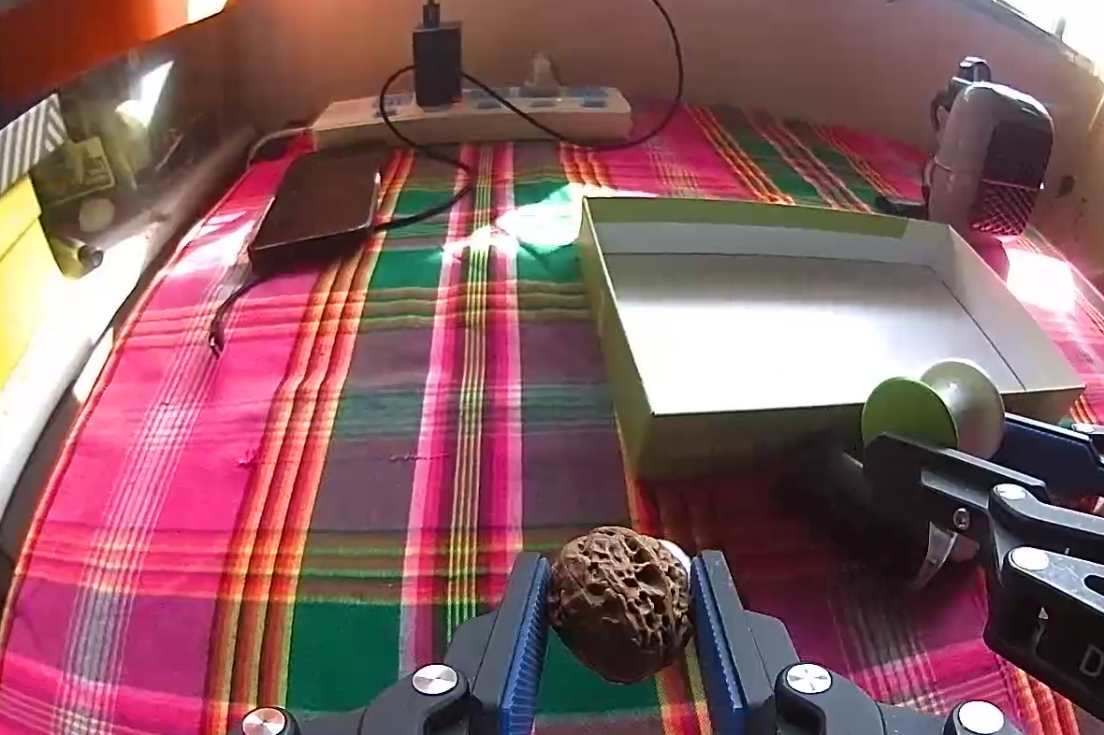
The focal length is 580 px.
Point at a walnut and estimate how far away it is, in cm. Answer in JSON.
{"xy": [618, 615], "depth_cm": 9.9}
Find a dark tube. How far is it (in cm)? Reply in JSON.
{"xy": [843, 482], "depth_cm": 18.0}
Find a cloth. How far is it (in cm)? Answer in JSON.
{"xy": [244, 535], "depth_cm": 16.9}
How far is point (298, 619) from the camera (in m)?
0.154
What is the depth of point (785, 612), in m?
0.175
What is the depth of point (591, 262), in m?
0.249
